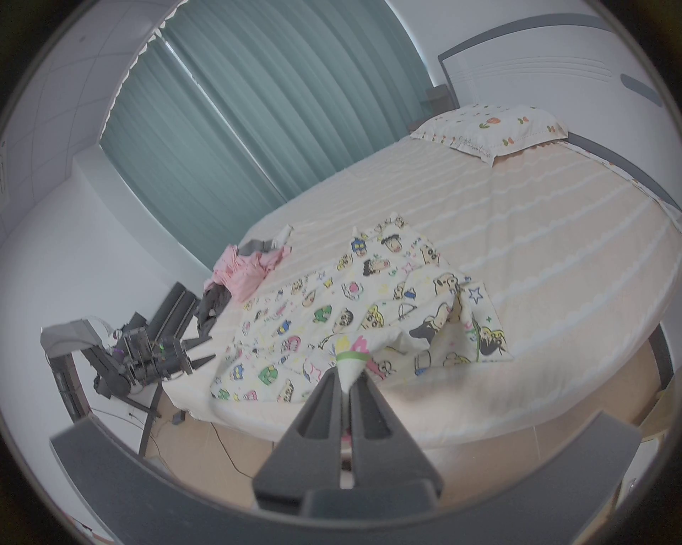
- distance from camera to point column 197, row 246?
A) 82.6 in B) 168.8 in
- A
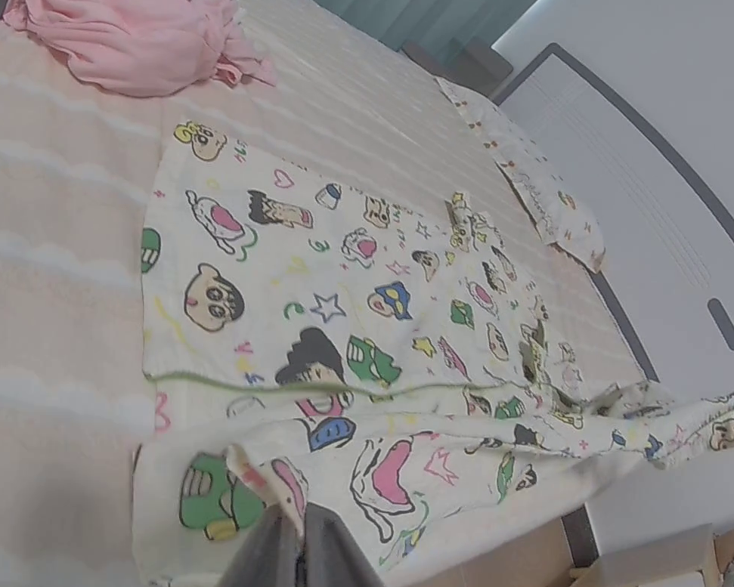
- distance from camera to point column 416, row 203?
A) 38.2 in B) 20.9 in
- B
